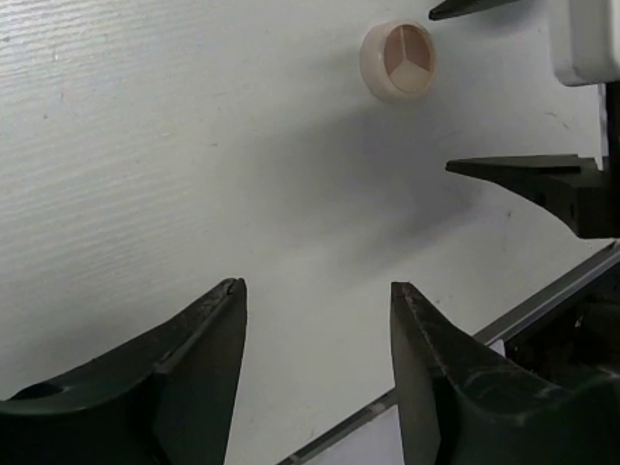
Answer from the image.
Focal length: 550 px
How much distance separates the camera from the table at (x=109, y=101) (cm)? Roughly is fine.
26 centimeters
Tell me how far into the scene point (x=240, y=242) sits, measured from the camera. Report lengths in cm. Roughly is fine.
31 centimeters
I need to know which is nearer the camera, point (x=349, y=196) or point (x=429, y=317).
point (x=429, y=317)
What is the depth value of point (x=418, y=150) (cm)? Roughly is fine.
37 centimeters
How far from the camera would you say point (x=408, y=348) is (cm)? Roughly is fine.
11 centimeters
